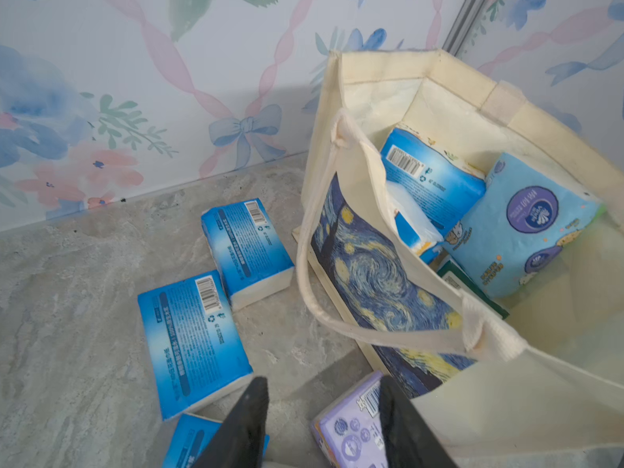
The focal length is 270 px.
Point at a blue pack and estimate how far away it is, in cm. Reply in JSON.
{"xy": [199, 360], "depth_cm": 28.0}
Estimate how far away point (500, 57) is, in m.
0.575
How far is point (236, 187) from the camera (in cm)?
50.3
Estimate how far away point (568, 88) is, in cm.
50.3
